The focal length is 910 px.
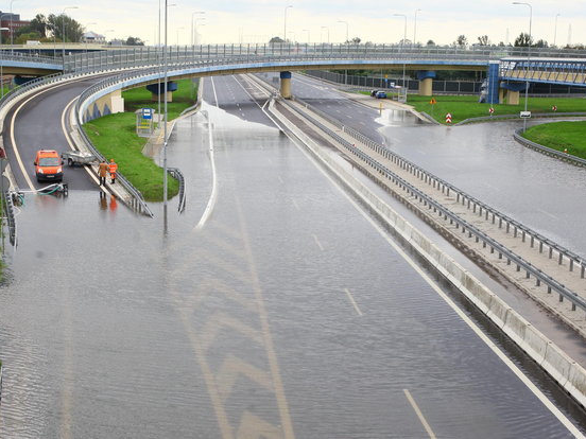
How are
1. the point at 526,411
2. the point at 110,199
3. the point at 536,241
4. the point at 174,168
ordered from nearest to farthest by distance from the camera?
the point at 526,411
the point at 536,241
the point at 110,199
the point at 174,168

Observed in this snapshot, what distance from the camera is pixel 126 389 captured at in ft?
73.3

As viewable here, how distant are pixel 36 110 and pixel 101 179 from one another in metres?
28.0

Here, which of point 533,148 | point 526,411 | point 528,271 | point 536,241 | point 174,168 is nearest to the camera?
point 526,411

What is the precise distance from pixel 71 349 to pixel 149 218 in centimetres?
1869

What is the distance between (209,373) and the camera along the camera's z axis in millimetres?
23427

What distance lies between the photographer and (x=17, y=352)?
24.9m

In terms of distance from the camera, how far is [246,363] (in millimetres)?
24244

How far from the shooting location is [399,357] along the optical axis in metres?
24.9

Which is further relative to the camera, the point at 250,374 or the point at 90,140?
the point at 90,140

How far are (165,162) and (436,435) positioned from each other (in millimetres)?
30277

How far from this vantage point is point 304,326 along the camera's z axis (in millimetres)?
27577

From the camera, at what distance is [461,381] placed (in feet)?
76.1

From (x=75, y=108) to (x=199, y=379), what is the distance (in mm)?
58977

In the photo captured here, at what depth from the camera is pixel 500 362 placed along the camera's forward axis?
965 inches

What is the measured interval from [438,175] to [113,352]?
39295mm

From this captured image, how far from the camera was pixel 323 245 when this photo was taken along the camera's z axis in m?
38.6

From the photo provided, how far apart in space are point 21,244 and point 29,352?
13.6 metres

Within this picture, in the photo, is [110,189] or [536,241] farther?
[110,189]

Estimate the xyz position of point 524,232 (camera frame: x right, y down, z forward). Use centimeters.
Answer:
(971, 56, 3844)

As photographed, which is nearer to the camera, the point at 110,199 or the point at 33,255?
the point at 33,255

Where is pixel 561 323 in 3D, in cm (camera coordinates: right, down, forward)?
(792, 309, 2714)

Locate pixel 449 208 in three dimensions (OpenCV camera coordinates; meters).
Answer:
(7.88, -0.56, 46.12)
